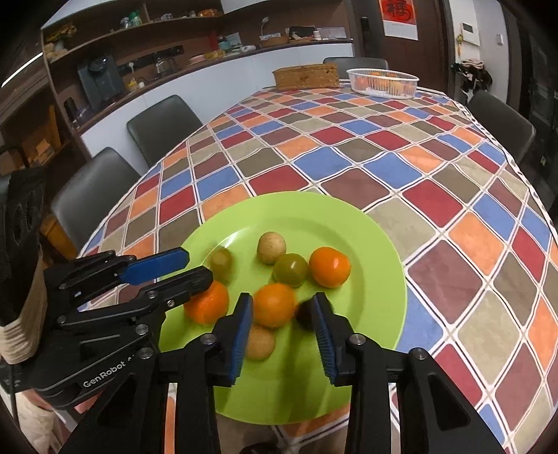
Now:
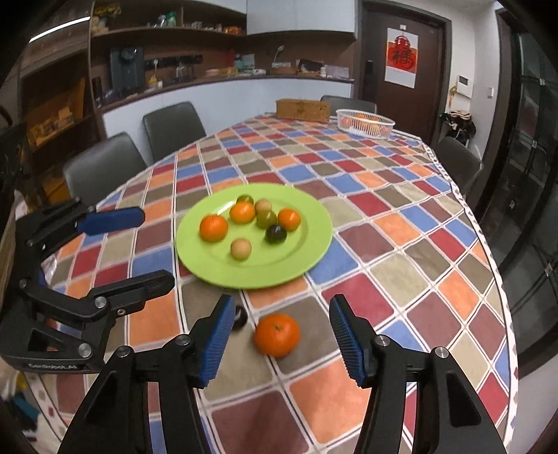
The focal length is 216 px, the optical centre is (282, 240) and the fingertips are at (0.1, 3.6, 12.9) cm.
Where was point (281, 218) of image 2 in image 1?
[318, 267]
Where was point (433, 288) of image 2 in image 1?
[523, 338]
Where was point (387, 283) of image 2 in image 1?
[478, 352]
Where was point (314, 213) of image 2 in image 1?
[366, 240]
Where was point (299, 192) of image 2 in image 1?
[334, 201]
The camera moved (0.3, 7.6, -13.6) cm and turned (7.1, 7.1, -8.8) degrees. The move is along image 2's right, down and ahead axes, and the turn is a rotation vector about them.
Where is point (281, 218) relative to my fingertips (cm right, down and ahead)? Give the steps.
Same point in image 1: (318, 267)
Lens distortion: small
With the camera's turn undone = (318, 267) rotated by (-7.1, -7.1, 8.8) degrees = (285, 297)
Parallax in y = 297 - 218 = 79 px
Pixels from centre = 297 - 240 = 57 px
Depth = (focal length * move down - pixels from centre * move ahead) / parallax = (216 * 7.6 - 57 * (-13.6)) / 79 = (1641.6 - (-775.2)) / 79 = 2416.8 / 79 = 30.6 cm
Right of the camera = (x - centre x) * depth / focal length = (281 - 282) * 30.6 / 216 = -0.1 cm
Down from the camera = (y - centre y) * depth / focal length = (218 - 240) * 30.6 / 216 = -3.1 cm
Offset = (right, down, depth) - fingertips = (-0.1, -3.1, 30.6) - (0.1, 3.6, 12.9) = (-0.2, -6.7, 17.7) cm
If I closed now, would that point be between the fingertips? no
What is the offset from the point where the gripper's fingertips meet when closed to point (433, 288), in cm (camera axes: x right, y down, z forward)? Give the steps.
Same point in image 1: (523, 338)
Lens distortion: too large to triangulate
Estimated depth ≈ 23.4 cm
Right of the camera ≈ 20.4 cm
Down from the camera ≈ 6.5 cm
Offset = (right, down, depth) - fingertips = (20.4, 6.5, 23.4) - (0.1, 3.6, 12.9) = (20.3, 2.9, 10.5) cm
If I closed now, would that point be between the fingertips? no
